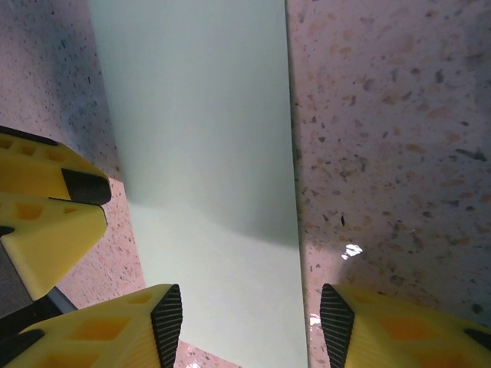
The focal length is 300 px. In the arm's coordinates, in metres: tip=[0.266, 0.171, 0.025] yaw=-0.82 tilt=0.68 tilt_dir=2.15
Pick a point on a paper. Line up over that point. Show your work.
Paper: pixel (195, 69)
Where the gripper would land: (285, 268)
Error right in the image ≈ -0.039 m
Error up in the image ≈ 0.068 m
Image right, in the arm's axes = (cos(yaw), sin(yaw)) = (cos(-0.82), sin(-0.82)) = (0.682, -0.731)
Image up, in the arm's axes = (-sin(yaw), cos(yaw)) = (0.731, 0.682)
Move = error right × image right + error up × image up = -0.039 × (0.682, -0.731) + 0.068 × (0.731, 0.682) = (0.023, 0.075) m
Target = tip + move = (0.266, 0.171) + (0.023, 0.075) = (0.289, 0.246) m
Length of the move = √(0.023² + 0.075²) = 0.078 m
Lined up before moving (within 0.02 m)? 0.078 ≥ 0.02, so no
